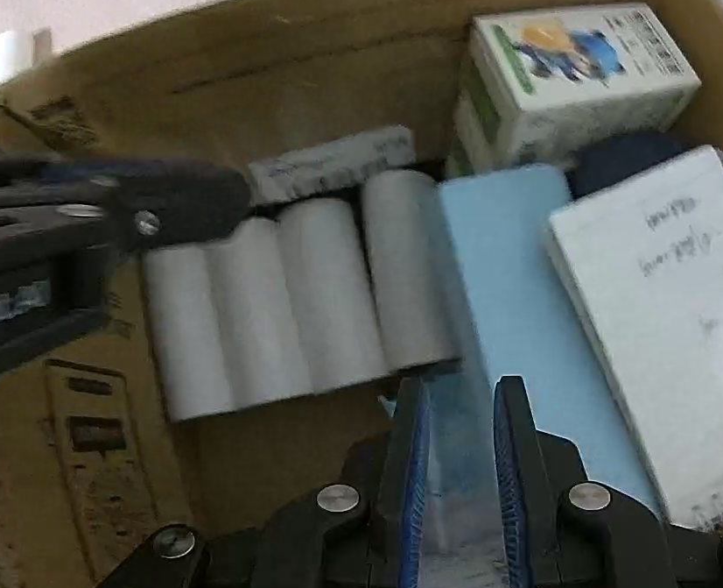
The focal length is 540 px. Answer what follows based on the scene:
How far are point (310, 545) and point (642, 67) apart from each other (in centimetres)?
18.1

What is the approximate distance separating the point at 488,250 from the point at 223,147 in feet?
0.385

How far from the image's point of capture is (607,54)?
6.37 inches

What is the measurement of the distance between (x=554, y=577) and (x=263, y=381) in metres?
0.198

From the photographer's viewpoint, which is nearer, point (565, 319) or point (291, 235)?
point (565, 319)

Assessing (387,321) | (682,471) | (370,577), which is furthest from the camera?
(387,321)

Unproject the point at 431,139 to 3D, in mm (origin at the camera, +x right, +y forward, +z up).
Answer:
(32, 240, 71)

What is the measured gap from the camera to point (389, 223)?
0.818 ft

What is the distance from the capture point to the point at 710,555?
0.202 feet

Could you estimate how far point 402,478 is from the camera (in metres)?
0.084

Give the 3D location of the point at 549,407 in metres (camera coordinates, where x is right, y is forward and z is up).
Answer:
(0.058, 0.160, -0.037)

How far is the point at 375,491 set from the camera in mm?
83

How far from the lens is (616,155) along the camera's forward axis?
6.92 inches

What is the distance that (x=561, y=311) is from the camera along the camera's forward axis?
0.167 m

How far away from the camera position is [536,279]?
0.562 feet

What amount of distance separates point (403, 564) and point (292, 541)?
0.052 ft

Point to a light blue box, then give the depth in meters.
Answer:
[523,292], 0.171 meters

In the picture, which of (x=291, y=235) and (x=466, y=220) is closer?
(x=466, y=220)

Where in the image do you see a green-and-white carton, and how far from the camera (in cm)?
(585,81), 15.9 cm

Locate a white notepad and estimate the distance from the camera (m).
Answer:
(681, 327), 0.147 m
